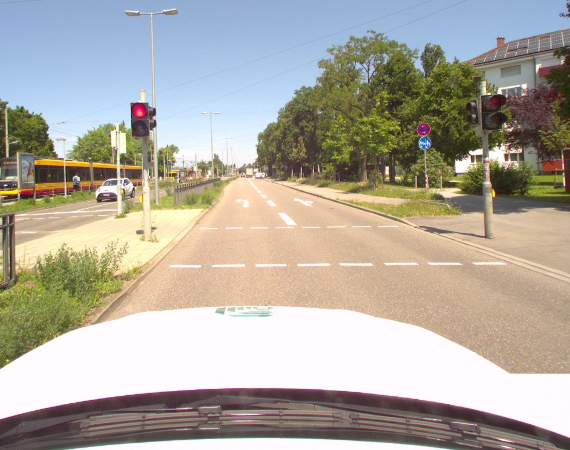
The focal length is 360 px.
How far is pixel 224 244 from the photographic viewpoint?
25.0ft

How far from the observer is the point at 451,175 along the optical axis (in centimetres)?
2728

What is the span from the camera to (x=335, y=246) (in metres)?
7.57

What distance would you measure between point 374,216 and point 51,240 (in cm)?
941

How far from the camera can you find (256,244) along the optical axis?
7689 mm

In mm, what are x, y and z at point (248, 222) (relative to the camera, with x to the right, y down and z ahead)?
(-1201, -95, 11067)

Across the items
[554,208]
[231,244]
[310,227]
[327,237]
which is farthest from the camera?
[554,208]

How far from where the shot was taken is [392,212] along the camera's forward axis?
40.6 feet

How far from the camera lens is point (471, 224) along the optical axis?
33.2 feet

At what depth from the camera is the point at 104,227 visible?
31.4ft

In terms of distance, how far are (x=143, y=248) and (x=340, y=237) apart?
437cm

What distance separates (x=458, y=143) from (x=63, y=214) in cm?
2778

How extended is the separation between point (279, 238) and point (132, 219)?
5564 millimetres

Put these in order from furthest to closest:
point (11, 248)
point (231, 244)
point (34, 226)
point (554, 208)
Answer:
point (554, 208) → point (34, 226) → point (231, 244) → point (11, 248)

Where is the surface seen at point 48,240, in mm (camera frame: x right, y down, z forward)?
(-5403, 383, 7631)

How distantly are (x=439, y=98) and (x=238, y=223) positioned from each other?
2517 cm

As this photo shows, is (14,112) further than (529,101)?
Yes

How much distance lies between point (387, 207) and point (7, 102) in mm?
61497

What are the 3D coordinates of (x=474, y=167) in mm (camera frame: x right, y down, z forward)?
(9490, -3008, 19378)

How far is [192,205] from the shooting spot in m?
15.0

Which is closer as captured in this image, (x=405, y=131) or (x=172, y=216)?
(x=172, y=216)

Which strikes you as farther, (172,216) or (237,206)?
(237,206)

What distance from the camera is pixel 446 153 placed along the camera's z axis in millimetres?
29745
